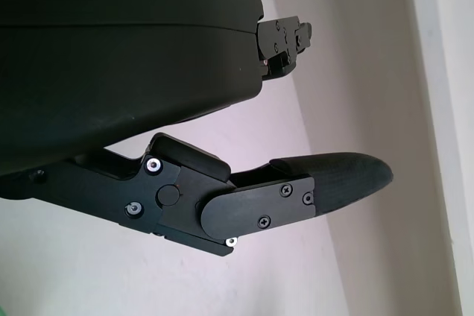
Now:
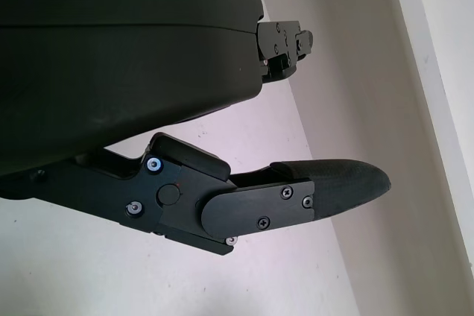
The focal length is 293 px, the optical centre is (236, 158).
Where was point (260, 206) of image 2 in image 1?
moved
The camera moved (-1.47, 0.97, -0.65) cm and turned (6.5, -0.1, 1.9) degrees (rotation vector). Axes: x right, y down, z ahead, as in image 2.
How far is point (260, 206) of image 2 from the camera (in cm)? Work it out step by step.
Same point in image 1: it moved, so can't triangulate
Depth by eye ≈ 8.6 cm
